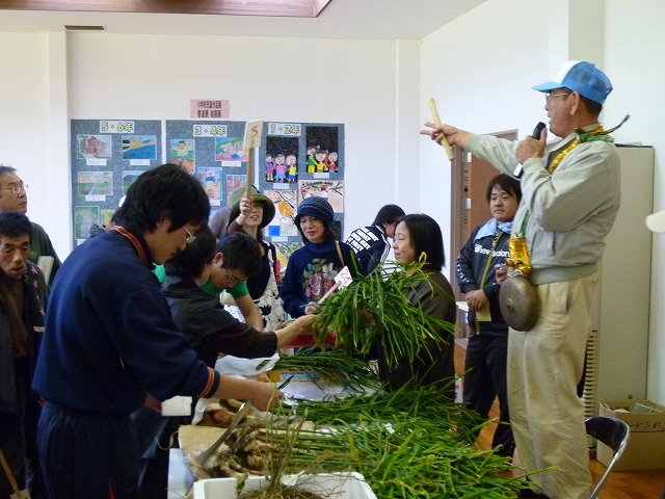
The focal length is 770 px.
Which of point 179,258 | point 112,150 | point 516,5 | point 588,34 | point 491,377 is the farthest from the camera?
point 112,150

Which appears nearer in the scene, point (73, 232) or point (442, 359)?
point (442, 359)

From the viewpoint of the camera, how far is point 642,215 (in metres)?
4.40

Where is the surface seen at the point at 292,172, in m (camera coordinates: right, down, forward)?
(-0.41, -0.79, 7.87)

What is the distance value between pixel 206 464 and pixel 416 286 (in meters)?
1.21

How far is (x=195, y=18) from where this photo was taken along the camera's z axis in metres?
6.96

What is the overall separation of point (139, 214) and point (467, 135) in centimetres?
158

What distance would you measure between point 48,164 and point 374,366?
574cm

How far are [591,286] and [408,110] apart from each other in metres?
5.48

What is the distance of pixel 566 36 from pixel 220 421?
11.8 ft

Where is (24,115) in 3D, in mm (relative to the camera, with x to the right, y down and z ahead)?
(-3006, -1303, 7523)

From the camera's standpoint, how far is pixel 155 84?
7645mm

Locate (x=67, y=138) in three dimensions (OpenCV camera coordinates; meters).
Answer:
(-2.59, -1.08, 7.53)

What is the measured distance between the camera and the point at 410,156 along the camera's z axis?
7957mm

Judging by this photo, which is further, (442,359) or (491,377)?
(491,377)

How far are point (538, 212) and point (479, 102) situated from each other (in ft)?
13.3

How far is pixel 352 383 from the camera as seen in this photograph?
104 inches

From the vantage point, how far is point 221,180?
777cm

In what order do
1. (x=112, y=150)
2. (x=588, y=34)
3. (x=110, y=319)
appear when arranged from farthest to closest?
1. (x=112, y=150)
2. (x=588, y=34)
3. (x=110, y=319)

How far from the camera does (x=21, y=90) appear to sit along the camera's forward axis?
750cm

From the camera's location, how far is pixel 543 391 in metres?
2.71

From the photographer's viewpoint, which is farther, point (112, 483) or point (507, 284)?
point (507, 284)

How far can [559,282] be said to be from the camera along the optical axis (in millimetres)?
2691
